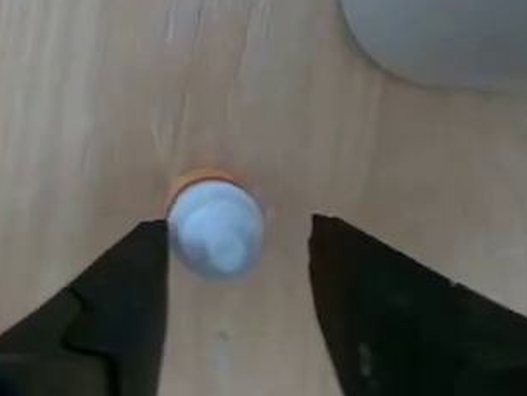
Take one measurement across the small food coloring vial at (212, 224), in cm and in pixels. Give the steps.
True size ≈ 1.7 cm
Edge pixels: (168, 224), (263, 224)
Size in pixels = 263 − 168 = 95 px
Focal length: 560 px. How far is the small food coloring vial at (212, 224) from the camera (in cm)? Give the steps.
Distance = focal length × true size / size in pixels = 560 × 1.7 / 95 = 10.0 cm
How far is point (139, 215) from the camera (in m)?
0.134
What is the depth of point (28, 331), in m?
0.064
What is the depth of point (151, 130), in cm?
13.4
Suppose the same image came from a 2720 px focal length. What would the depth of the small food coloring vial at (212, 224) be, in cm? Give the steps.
Distance = focal length × true size / size in pixels = 2720 × 1.7 / 95 = 48.7 cm
